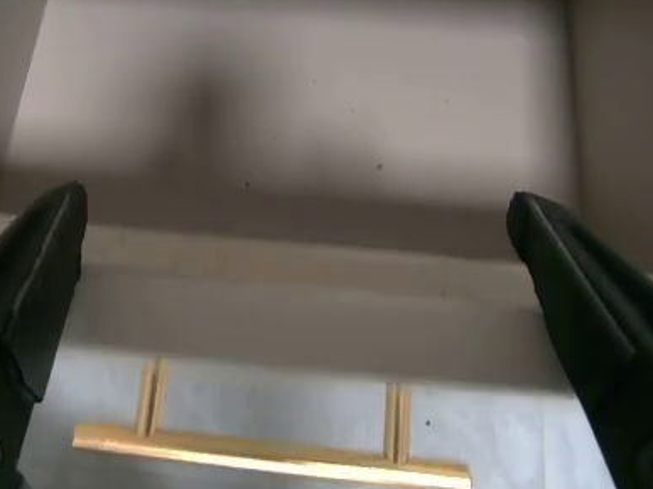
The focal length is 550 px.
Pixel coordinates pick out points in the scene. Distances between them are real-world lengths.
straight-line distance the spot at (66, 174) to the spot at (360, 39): 19.6 centimetres
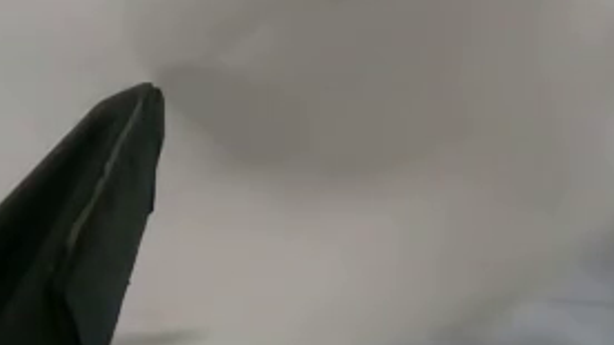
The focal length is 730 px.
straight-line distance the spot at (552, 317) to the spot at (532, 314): 1.9 centimetres
